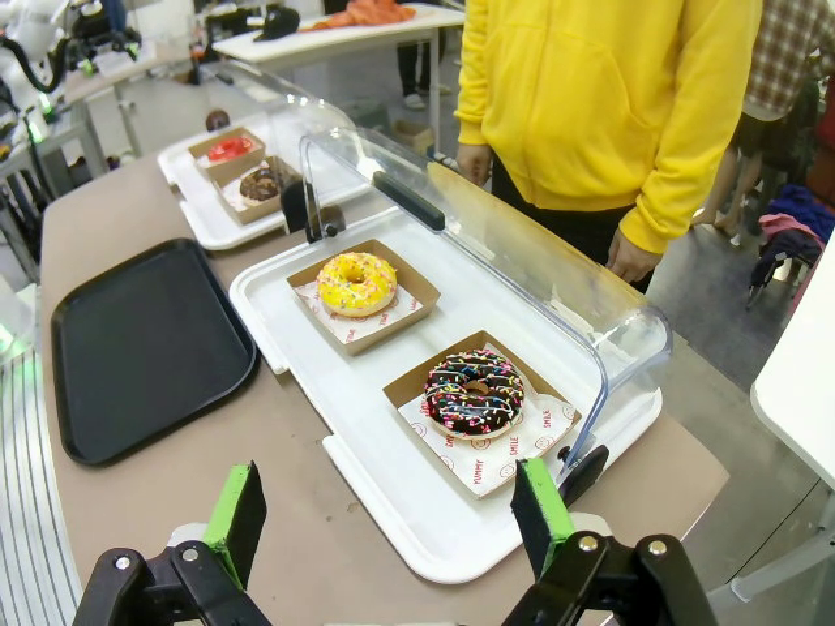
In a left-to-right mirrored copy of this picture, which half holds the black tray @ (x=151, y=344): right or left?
right
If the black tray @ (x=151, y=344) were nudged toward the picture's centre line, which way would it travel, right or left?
right
